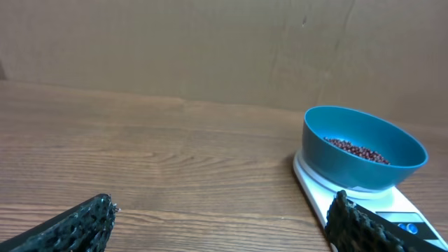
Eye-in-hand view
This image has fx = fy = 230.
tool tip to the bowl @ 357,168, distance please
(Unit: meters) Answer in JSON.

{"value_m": 0.253}

